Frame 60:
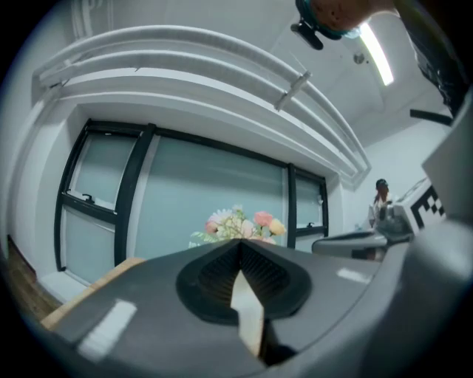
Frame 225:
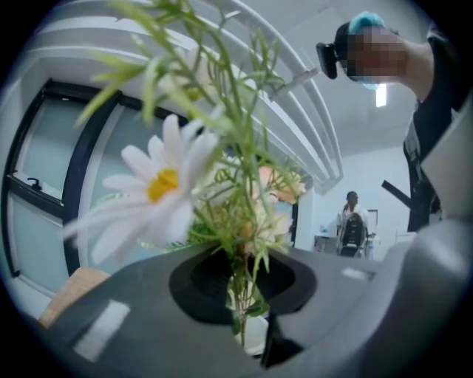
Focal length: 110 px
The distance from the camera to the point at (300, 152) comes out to 4.8 feet.
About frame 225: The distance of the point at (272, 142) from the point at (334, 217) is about 8.2 feet.
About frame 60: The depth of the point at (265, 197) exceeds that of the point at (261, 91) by 1.8 feet.
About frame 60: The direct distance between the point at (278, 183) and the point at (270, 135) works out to 2.1 feet.
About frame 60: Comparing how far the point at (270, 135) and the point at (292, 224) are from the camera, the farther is the point at (292, 224).
